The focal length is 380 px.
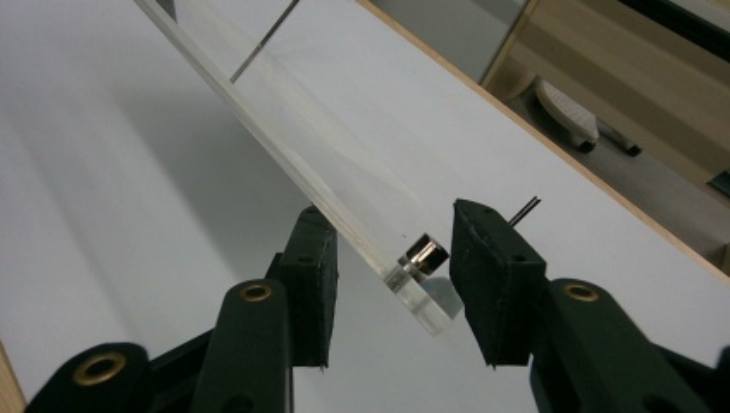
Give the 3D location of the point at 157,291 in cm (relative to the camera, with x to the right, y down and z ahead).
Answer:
(-12.0, 5.0, 21.6)

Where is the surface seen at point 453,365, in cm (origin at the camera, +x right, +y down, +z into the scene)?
(5.7, 10.2, 23.7)

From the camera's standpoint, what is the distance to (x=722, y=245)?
1548mm

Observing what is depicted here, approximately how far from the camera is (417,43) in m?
0.573

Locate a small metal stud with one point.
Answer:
(426, 257)

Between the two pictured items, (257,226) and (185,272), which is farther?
(257,226)

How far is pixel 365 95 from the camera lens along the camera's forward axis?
40.9cm

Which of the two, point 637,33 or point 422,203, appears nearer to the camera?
point 422,203

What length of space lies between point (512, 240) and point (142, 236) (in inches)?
9.07

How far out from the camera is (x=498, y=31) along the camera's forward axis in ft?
4.518

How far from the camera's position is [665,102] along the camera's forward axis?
1143 mm

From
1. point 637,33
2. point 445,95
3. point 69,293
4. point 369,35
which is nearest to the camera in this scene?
point 69,293

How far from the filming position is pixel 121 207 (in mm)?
243

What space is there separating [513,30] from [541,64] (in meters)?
0.160

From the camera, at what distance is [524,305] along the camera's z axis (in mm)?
76

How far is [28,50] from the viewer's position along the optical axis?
30.8 centimetres

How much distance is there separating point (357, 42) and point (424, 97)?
0.403ft

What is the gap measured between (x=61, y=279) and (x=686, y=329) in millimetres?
464
